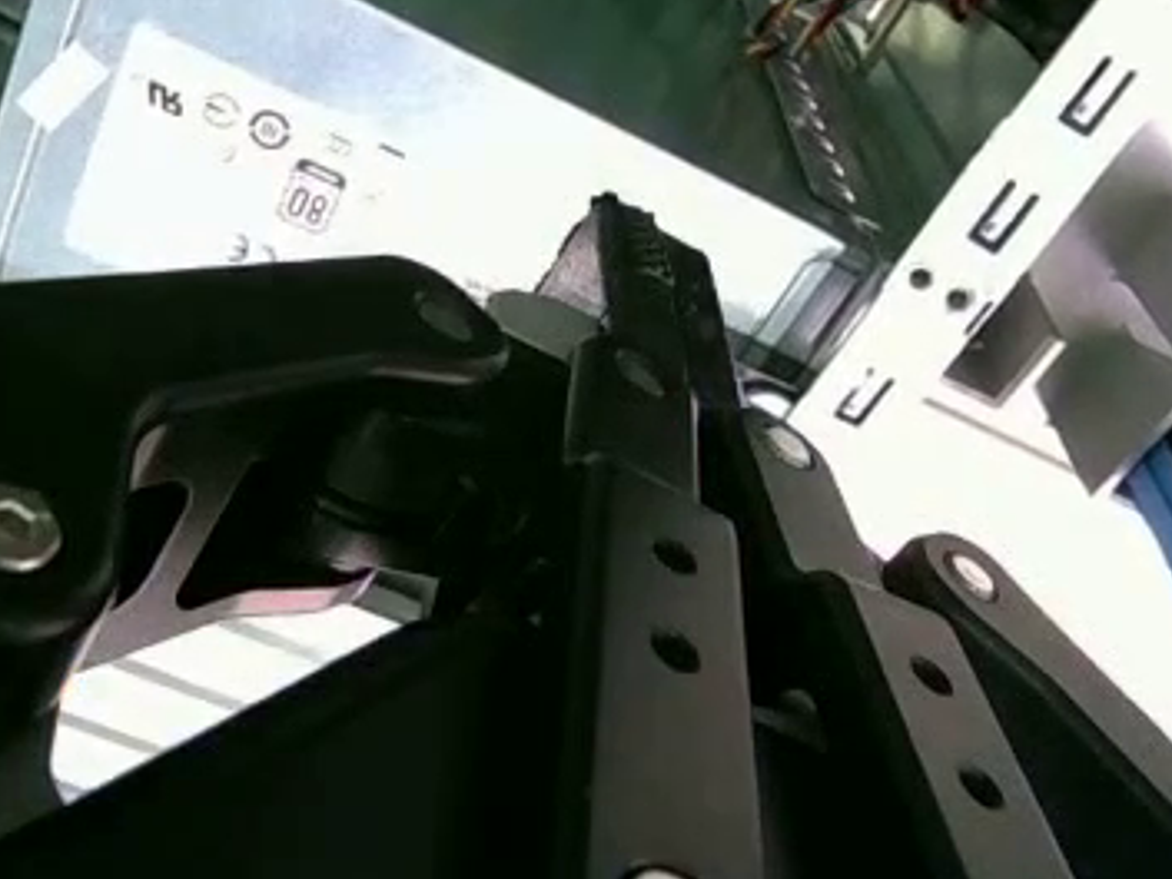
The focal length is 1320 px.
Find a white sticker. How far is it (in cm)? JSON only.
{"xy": [217, 167], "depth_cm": 21.5}
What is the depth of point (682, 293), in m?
0.151
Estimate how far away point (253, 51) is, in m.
0.204
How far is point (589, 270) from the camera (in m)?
0.151
